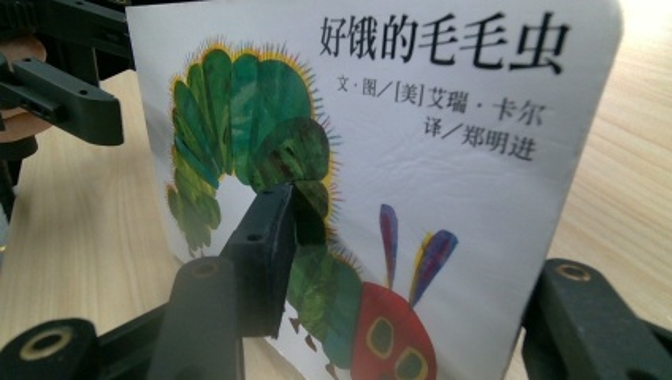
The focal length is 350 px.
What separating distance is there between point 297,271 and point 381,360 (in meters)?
0.03

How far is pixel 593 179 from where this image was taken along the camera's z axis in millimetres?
180

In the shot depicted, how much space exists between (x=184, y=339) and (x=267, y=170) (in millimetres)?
57

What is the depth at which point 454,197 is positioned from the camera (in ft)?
0.21

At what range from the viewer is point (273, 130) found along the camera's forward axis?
9.4 centimetres

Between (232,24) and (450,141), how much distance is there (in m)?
0.07

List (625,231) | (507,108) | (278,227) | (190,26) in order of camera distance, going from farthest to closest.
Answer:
(625,231)
(190,26)
(278,227)
(507,108)

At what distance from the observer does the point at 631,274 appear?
0.478 feet

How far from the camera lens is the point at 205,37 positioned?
0.355 feet

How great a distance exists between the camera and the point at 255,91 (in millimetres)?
95

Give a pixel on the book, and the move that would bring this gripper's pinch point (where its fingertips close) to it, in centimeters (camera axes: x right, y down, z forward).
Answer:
[444, 159], offset (1.1, -1.4, -4.9)

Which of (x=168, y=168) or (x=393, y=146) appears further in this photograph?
(x=168, y=168)

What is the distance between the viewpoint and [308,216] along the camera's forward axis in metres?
0.09

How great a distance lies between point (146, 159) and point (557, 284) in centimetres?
29.8

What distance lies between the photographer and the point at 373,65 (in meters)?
0.07

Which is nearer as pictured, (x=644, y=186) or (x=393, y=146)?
(x=393, y=146)

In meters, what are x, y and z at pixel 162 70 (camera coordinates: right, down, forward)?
(-0.075, -0.052, 0.149)

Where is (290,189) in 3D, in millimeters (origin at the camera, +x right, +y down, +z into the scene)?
(-12, 0, 93)
